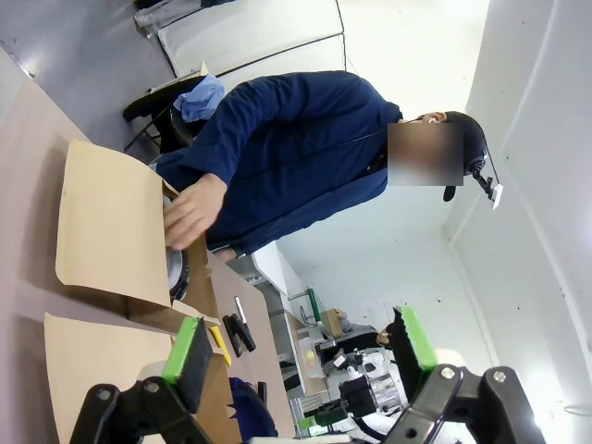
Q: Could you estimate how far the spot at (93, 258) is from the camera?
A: 1.2 ft
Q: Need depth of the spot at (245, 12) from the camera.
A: 8.2 ft
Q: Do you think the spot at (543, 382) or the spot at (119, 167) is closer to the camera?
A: the spot at (119, 167)
